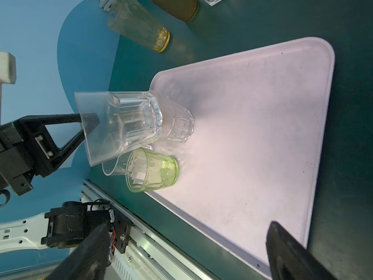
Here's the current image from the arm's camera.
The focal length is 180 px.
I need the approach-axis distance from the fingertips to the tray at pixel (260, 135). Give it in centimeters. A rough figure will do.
16

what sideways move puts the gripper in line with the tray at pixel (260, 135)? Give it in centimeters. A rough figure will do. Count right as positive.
11

